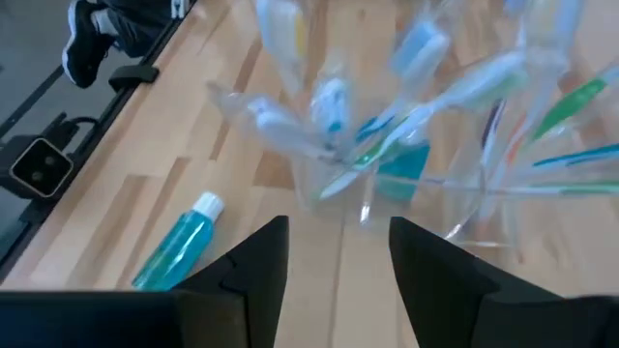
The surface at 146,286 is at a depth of twenty-three centimetres.
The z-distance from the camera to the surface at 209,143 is thirty-three centimetres.
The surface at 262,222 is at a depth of twenty-seven centimetres.
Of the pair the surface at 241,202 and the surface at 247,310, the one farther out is the surface at 241,202.
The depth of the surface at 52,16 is two hundred nineteen centimetres.
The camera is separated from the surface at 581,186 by eighteen centimetres.
